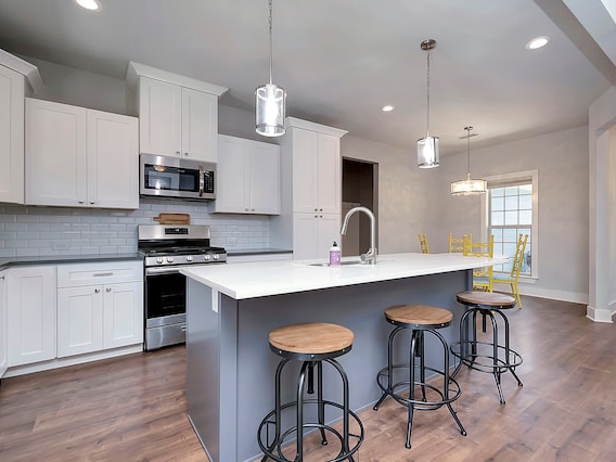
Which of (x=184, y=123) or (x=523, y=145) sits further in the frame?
(x=523, y=145)

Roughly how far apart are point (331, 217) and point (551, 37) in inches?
114

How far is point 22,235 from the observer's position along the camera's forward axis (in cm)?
301

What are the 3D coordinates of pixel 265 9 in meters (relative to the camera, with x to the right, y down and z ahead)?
(-0.31, -1.62, 2.37)

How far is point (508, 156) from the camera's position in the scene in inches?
229

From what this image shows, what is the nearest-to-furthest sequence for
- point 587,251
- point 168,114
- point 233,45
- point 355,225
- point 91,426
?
point 91,426 < point 233,45 < point 168,114 < point 587,251 < point 355,225

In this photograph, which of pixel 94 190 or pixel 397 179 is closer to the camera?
pixel 94 190

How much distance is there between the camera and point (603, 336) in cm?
341

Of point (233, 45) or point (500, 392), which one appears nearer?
point (500, 392)

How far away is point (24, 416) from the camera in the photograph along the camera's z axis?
6.66ft

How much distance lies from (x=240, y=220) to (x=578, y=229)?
5213mm

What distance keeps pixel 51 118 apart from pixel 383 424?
3557 mm

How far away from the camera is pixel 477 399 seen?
2.17 metres

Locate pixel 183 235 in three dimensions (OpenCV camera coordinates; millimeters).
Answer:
(-1413, 55, 3736)

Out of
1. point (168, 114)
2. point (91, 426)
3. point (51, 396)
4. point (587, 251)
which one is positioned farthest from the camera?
point (587, 251)

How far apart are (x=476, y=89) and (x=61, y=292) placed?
455 centimetres

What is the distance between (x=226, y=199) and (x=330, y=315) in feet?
7.96

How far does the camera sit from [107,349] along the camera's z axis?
293 centimetres

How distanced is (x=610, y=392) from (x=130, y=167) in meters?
4.39

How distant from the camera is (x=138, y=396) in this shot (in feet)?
7.42

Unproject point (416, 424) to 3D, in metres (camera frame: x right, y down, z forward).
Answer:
(0.65, 1.15, 1.90)

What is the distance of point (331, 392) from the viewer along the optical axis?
1.93 m

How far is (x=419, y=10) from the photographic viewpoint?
2.35 metres
